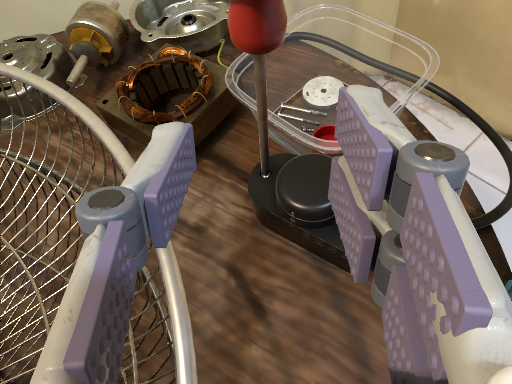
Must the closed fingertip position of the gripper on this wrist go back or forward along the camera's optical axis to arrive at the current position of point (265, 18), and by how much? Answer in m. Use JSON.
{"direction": "forward", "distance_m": 0.029}

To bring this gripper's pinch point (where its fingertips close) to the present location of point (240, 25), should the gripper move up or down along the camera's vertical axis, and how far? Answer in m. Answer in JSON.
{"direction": "up", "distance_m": 0.061}

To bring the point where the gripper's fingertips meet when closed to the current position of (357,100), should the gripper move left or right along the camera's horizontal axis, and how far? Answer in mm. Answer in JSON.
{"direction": "right", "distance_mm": 28}

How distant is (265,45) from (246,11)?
17 mm

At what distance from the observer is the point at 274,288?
27.5 centimetres

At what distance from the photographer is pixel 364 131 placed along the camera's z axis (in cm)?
10.4

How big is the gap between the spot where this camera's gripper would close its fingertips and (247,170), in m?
0.203

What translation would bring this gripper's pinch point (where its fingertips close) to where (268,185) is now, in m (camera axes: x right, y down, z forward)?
(0.007, 0.003, 0.155)

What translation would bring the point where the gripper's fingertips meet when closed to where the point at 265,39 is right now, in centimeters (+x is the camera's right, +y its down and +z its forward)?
(0.2, -5.6, 3.6)

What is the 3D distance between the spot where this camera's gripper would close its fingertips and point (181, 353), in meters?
0.067

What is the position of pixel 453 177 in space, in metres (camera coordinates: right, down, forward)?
(0.042, -0.003, 0.083)

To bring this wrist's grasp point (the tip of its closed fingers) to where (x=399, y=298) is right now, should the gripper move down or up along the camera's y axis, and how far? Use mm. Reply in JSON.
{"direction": "down", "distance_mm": 31}

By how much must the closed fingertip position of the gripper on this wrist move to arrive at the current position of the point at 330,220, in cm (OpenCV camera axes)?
(4.6, 2.6, 12.7)

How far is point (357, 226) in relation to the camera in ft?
0.368

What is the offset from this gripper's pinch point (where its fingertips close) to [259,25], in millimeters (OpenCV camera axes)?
(-1, -60, 31)

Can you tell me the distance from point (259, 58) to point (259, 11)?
0.109ft

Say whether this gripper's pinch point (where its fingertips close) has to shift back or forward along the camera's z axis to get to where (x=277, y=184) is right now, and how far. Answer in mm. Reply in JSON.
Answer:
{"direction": "forward", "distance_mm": 132}

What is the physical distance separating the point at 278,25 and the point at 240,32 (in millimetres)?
16

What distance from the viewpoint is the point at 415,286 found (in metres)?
0.075

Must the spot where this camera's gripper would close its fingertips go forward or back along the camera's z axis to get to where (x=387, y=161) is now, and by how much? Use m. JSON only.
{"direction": "back", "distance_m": 0.036}
